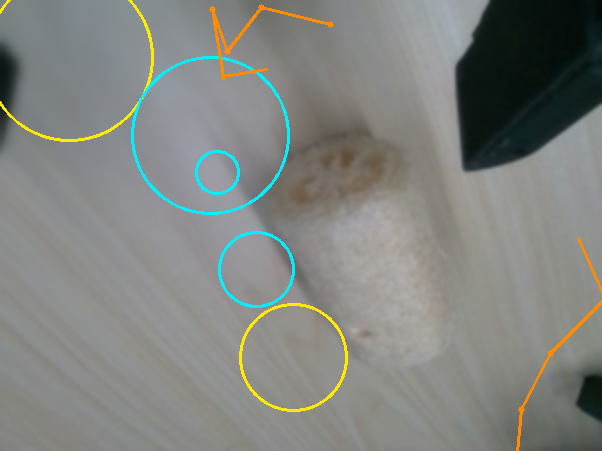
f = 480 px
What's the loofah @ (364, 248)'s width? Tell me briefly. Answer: 1.8 inches wide.
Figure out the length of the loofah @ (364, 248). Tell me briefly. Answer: 3.5 inches, roughly.
